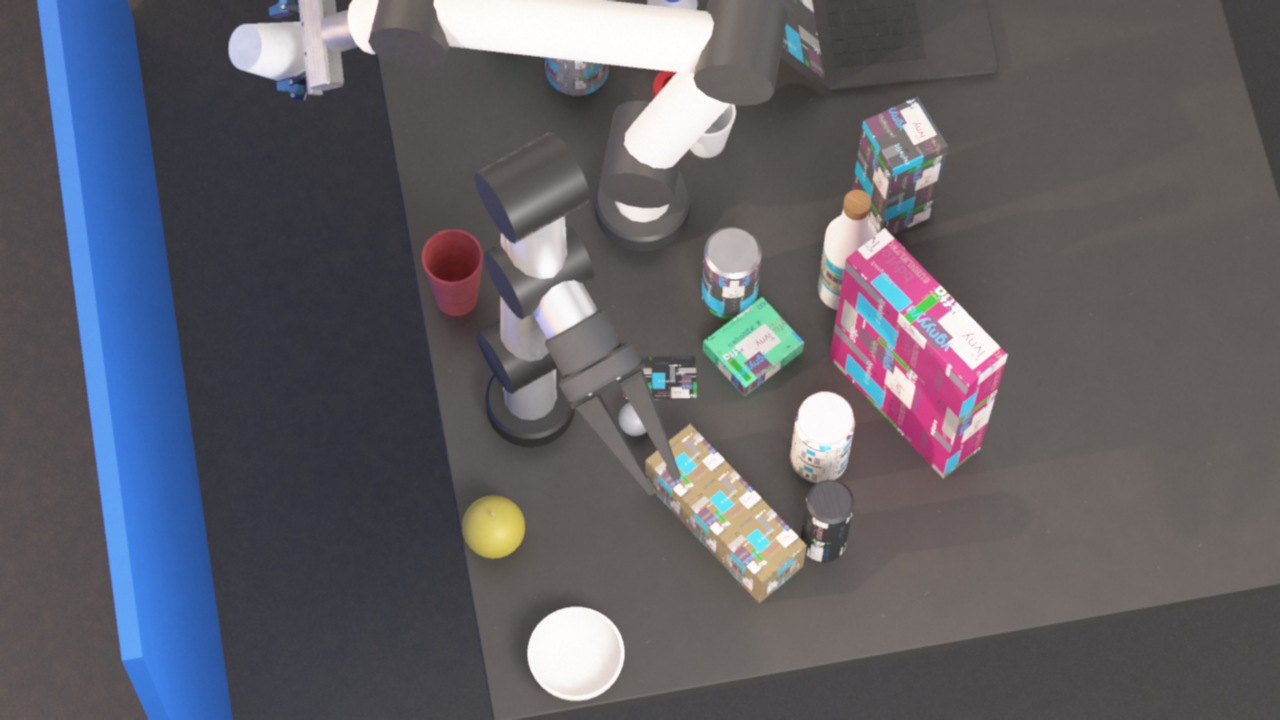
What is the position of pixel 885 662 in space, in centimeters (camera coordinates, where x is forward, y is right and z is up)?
(433.4, 33.8, -41.6)

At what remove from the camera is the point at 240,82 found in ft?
15.360

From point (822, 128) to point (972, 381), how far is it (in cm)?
54.6

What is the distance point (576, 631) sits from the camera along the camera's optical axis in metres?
3.565

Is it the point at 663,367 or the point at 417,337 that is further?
the point at 417,337

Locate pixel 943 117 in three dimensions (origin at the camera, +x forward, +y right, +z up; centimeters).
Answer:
(384.3, 37.0, 29.6)

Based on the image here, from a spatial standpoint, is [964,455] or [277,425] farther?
[277,425]

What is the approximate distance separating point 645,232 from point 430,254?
0.263 meters

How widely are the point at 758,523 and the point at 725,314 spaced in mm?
291

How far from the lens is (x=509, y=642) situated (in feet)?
11.715

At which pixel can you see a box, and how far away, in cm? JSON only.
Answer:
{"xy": [900, 165], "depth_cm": 360.8}

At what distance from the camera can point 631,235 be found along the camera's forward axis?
373.7 centimetres

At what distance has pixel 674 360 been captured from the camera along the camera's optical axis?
371.0 centimetres

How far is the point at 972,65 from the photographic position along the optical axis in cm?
385.9

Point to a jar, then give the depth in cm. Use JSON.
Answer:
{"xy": [822, 437], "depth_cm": 353.4}

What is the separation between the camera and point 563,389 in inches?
127.80

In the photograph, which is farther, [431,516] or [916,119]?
[431,516]

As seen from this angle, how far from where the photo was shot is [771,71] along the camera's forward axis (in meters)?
3.351

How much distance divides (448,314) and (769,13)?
607mm
